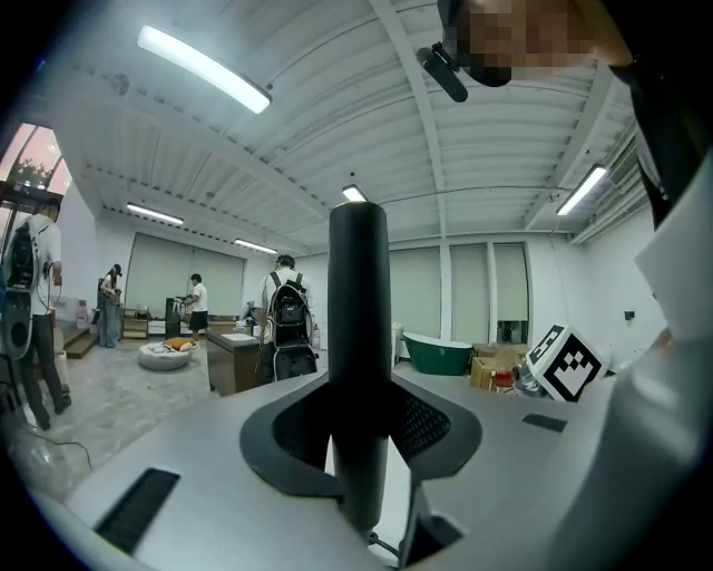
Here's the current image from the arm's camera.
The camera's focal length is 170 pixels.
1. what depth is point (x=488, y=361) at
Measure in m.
1.90 meters.
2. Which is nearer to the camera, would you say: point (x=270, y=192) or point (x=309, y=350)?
Point (x=309, y=350).
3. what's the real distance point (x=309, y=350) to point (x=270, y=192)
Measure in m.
2.64 meters.
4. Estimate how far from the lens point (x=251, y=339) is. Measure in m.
1.57 meters.
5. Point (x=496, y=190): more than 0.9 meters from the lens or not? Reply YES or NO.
YES.
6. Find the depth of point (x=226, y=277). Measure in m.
4.72 meters.
